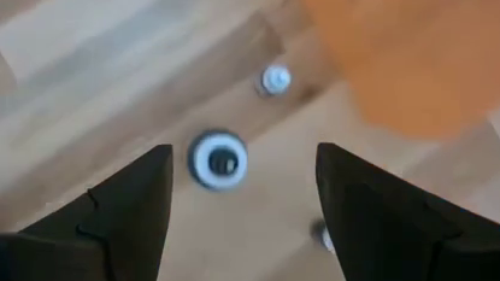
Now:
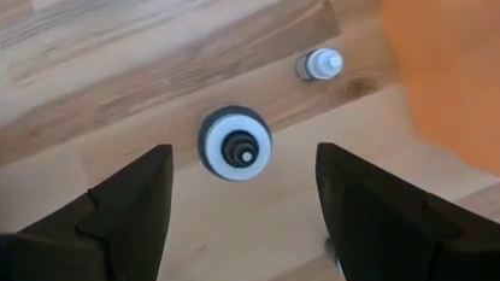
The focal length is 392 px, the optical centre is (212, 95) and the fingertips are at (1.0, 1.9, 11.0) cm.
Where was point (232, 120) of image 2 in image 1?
[212, 140]
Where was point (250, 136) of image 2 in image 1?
[229, 150]
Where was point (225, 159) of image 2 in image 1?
[213, 173]
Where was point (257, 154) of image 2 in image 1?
[237, 164]
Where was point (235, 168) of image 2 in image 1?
[222, 179]
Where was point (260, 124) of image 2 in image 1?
[236, 139]
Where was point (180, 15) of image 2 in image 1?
[148, 62]
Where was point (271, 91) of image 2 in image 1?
[238, 110]
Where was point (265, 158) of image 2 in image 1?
[244, 166]
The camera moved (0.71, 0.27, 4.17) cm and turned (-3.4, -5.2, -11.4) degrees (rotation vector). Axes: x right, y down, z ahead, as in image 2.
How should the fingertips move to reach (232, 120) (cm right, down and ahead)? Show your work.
In image 1: (212, 140)
Lens distortion: small
Corrected for the turn = (212, 140) rotated by (3.4, 5.2, 11.4) degrees = (241, 119)
Parallax in x = 241 - 232 = 9 px, too small to triangulate
Estimated depth ≈ 16.5 cm
Right of the camera = (x - centre x) · depth / focal length = (232 - 212) · 16.5 / 392 = 0.8 cm
Down from the camera = (y - centre y) · depth / focal length = (120 - 95) · 16.5 / 392 = 1.1 cm
From the fingertips = (right, down, depth) - fingertips = (0.8, 1.1, 16.5) - (1.0, 1.9, 11.0) = (-0.2, -0.8, 5.5) cm
Between the fingers? no
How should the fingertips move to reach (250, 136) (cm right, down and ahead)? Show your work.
In image 1: (229, 150)
Lens distortion: small
Corrected for the turn = (229, 150) rotated by (3.4, 5.2, 11.4) degrees = (255, 133)
Parallax in x = 255 - 250 = 5 px, too small to triangulate
Estimated depth ≈ 16.2 cm
Right of the camera = (x - centre x) · depth / focal length = (250 - 212) · 16.2 / 392 = 1.6 cm
Down from the camera = (y - centre y) · depth / focal length = (136 - 95) · 16.2 / 392 = 1.7 cm
From the fingertips = (right, down, depth) - fingertips = (1.6, 1.7, 16.2) - (1.0, 1.9, 11.0) = (0.6, -0.2, 5.2) cm
Between the fingers? no
